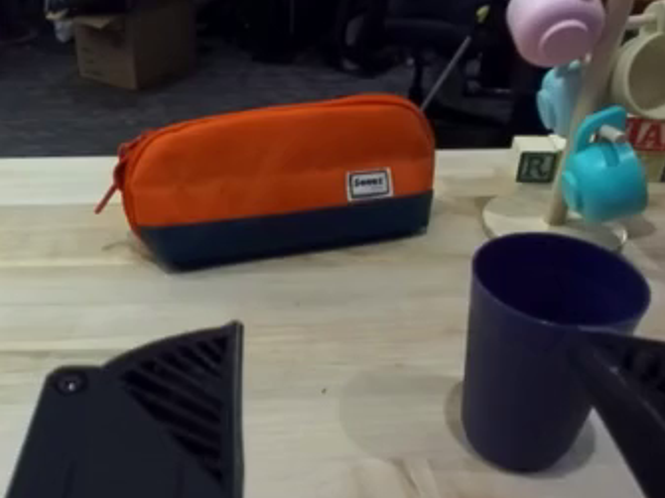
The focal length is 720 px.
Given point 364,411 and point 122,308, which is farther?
point 122,308

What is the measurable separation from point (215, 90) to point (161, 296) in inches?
124.99

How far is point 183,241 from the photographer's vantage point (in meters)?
0.497

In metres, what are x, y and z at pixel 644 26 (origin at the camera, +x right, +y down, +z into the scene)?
(0.197, -0.141, 0.495)

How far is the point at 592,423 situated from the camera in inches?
16.02

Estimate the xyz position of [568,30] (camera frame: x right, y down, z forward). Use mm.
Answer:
(144, -134, 474)

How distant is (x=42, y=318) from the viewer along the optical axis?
0.455 metres

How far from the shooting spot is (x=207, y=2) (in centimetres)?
412.3

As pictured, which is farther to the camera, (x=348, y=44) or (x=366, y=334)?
(x=348, y=44)

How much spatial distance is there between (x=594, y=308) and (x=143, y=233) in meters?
0.292

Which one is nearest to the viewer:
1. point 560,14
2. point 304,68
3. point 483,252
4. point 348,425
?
point 483,252

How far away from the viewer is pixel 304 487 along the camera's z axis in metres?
0.358

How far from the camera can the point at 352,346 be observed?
0.449 meters

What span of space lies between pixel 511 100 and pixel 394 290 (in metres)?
2.913

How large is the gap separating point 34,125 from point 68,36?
1.287 m

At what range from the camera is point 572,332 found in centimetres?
30.8

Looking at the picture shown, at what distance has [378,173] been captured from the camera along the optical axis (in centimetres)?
53.4

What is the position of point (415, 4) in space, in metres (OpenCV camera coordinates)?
(0.296, -0.892, 2.743)

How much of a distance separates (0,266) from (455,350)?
321 mm

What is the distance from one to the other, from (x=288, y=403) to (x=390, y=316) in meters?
0.103

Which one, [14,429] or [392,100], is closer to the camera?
[14,429]

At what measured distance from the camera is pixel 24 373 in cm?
41.0

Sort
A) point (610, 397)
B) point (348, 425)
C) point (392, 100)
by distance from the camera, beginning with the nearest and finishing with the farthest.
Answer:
point (610, 397), point (348, 425), point (392, 100)
